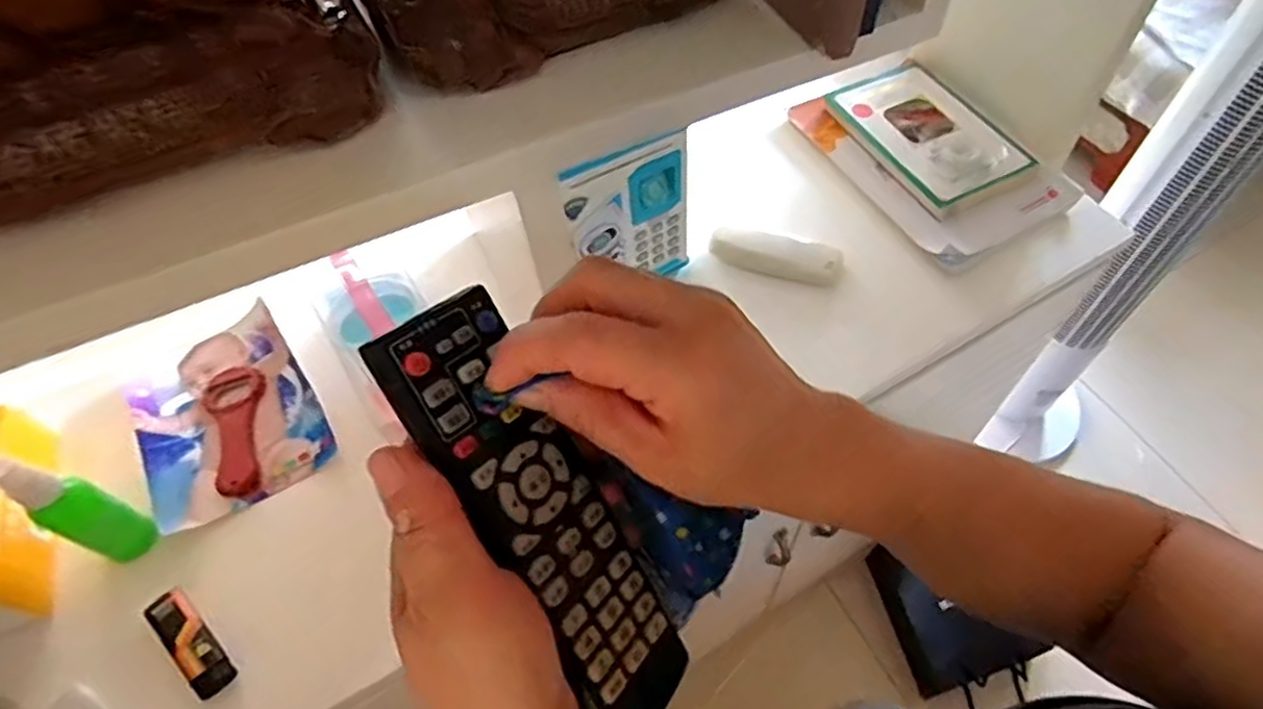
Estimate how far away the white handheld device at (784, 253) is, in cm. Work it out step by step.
Edge pixels: (709, 240), (842, 271)
Real span across the view ≈ 13.5 cm
Span in the image = √((842 − 709)² + (271 − 240)²) = 137 px
Focal length ≈ 700 px
Distance = focal length × real span / span in the image = 700 × 13.5 / 137 = 69.0 cm
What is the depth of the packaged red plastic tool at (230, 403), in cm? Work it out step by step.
Edge pixels: (147, 487), (316, 393)
Real span across the view ≈ 15.7 cm
Span in the image = √((316 − 147)² + (487 − 393)²) = 193 px
Distance = focal length × real span / span in the image = 700 × 15.7 / 193 = 56.9 cm
